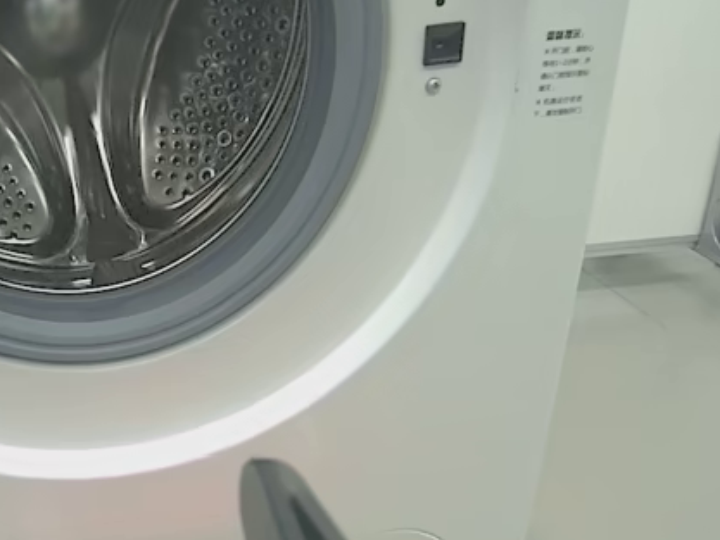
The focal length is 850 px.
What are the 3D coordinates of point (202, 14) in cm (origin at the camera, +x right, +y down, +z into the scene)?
(-13.4, -22.2, 75.5)

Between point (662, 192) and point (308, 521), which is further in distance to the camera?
point (662, 192)

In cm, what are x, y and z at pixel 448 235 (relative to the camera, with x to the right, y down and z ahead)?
(4.7, -1.8, 52.9)

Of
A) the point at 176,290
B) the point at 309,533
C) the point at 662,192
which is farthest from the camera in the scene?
the point at 662,192

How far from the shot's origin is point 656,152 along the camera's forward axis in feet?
4.112

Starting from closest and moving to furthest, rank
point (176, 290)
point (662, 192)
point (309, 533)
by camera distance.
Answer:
point (309, 533) → point (176, 290) → point (662, 192)

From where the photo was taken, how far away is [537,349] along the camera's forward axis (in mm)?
577

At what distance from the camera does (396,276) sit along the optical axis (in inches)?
21.20

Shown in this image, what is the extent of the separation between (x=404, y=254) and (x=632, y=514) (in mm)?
466

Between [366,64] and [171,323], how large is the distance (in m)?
0.178

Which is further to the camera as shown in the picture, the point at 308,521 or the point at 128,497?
the point at 128,497

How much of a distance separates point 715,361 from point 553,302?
2.159 ft

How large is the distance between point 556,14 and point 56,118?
47.0 cm

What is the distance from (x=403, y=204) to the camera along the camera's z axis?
52.2cm

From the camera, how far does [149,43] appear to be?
0.761m

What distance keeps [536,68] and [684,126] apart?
0.812 m

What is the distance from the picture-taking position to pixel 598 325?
122.0cm

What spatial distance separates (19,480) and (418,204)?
29.1 cm

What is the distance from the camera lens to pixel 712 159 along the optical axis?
128.0 centimetres

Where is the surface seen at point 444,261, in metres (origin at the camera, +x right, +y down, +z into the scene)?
(0.045, -0.003, 0.527)

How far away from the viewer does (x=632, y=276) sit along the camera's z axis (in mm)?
1355

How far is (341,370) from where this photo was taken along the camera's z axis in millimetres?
538
